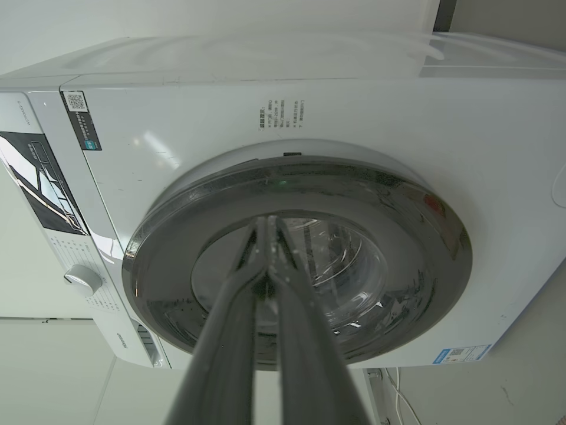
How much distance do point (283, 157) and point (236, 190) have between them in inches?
2.61

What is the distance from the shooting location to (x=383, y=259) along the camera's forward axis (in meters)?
0.41

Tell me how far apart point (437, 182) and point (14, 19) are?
1.09 m

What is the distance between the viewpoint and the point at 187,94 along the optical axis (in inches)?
11.54

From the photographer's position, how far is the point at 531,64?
37.9cm

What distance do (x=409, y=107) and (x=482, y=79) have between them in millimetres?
83

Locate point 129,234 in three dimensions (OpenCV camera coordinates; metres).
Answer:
(-0.217, 0.030, 0.395)

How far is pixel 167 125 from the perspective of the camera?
1.010ft

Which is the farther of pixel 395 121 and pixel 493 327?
pixel 493 327

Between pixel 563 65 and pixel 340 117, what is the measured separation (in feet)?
1.09

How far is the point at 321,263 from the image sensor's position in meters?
0.52

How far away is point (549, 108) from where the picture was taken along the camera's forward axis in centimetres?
34.2

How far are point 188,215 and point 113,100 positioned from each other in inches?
5.70

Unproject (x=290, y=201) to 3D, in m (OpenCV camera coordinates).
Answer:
(0.008, -0.012, 0.321)

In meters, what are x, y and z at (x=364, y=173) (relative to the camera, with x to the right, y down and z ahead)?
(0.084, -0.040, 0.309)

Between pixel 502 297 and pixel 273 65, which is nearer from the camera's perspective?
pixel 273 65

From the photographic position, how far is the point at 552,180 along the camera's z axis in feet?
1.31

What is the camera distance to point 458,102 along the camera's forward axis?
326 mm

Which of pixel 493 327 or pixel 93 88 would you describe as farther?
pixel 493 327

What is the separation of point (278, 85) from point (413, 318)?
16.33 inches

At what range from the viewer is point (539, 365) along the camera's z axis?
55.3 cm
